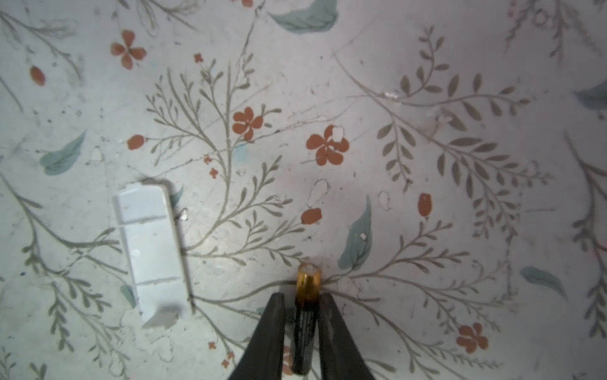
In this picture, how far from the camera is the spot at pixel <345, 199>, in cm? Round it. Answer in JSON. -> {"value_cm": 9}
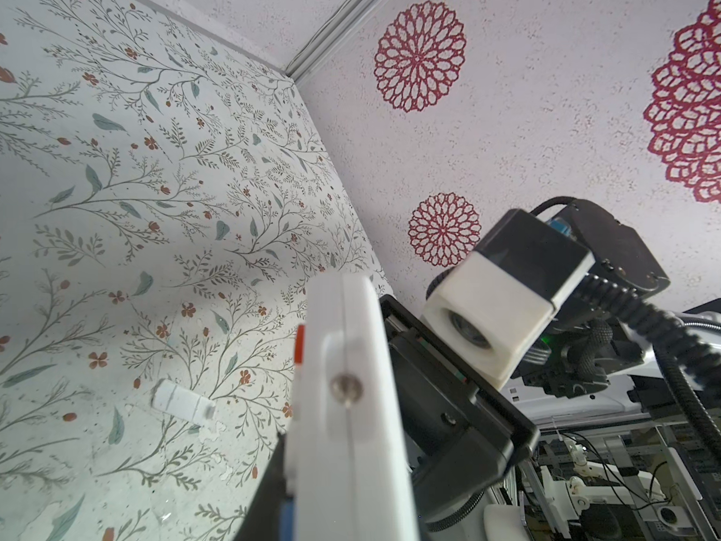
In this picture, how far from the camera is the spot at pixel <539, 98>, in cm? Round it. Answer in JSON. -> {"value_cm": 66}
